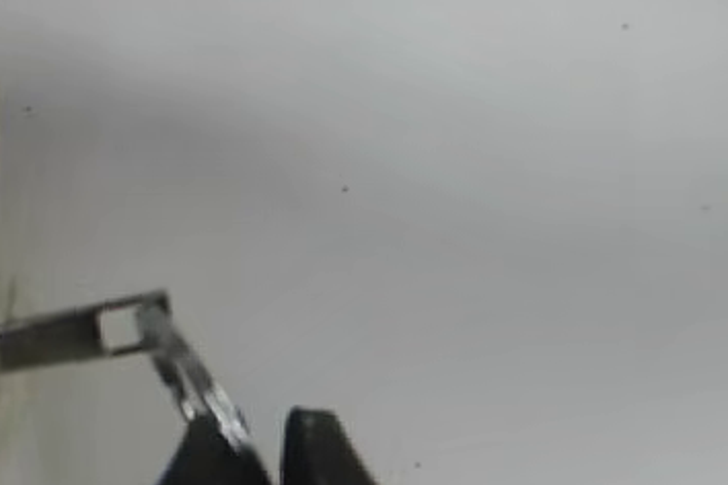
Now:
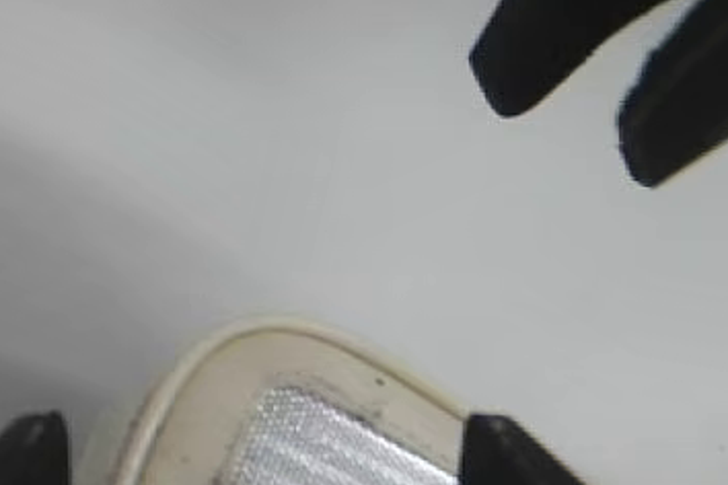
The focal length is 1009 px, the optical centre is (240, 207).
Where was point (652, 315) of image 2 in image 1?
out of view
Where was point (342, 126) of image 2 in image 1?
out of view
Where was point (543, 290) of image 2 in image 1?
out of view
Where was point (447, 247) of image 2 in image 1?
out of view
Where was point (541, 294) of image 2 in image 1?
out of view
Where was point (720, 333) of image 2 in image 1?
out of view
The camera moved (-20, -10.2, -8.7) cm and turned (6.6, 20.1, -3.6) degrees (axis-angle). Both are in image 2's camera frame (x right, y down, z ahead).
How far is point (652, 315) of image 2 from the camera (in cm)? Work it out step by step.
In image 1: out of view, so can't triangulate
Depth ≈ 43.5 cm
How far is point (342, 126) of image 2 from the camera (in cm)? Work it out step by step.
In image 1: out of view, so can't triangulate
Depth ≈ 45.1 cm
